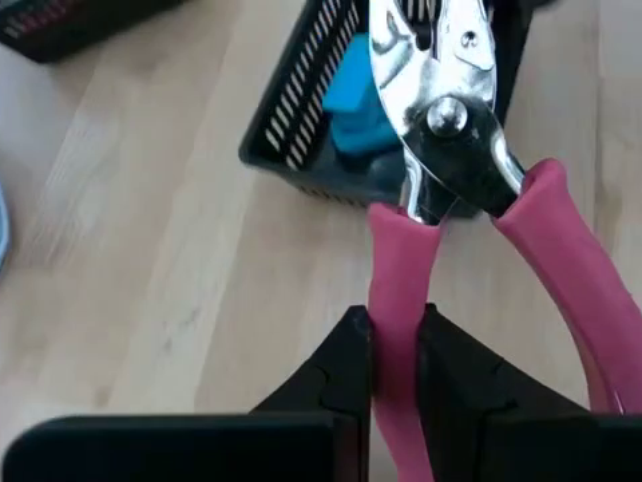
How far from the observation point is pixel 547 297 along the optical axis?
0.686 feet

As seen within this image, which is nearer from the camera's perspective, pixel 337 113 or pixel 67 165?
pixel 337 113

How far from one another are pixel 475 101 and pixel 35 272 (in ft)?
0.913

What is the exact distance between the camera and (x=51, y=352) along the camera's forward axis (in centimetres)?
25.1

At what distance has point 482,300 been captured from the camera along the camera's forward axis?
8.45 inches

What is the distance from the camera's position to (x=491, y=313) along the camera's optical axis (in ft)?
0.695

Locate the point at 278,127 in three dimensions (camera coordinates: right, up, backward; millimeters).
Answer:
(-21, 56, -218)

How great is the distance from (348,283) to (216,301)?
0.074m

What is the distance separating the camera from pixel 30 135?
30.9 centimetres

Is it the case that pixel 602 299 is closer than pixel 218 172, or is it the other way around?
pixel 602 299

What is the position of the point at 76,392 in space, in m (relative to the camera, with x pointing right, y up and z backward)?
(-0.132, -0.082, -0.240)

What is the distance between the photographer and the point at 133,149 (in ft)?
0.947

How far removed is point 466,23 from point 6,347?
29.1 centimetres

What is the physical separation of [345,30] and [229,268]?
152mm

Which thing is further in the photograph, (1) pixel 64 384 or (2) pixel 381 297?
(1) pixel 64 384

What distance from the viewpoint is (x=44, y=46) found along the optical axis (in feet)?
1.024

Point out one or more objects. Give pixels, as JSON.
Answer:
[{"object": "black mesh tray", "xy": [284, 127]}]

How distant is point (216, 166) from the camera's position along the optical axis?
0.272m
